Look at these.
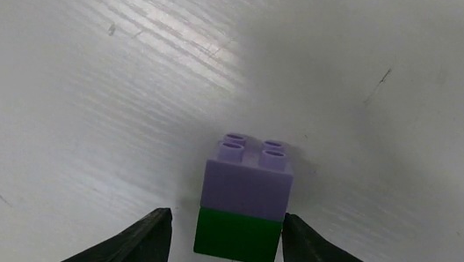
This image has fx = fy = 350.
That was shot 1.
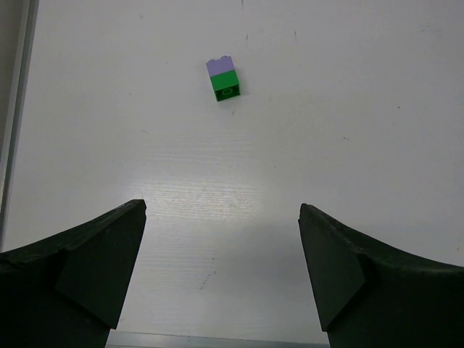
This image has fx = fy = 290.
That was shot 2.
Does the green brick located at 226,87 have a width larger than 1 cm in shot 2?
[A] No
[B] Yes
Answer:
[B] Yes
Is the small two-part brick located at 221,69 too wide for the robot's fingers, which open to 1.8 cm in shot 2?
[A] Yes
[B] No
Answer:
[A] Yes
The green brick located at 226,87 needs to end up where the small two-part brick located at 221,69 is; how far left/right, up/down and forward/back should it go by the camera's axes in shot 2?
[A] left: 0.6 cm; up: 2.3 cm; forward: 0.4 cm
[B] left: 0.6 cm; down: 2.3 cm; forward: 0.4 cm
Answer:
[A] left: 0.6 cm; up: 2.3 cm; forward: 0.4 cm
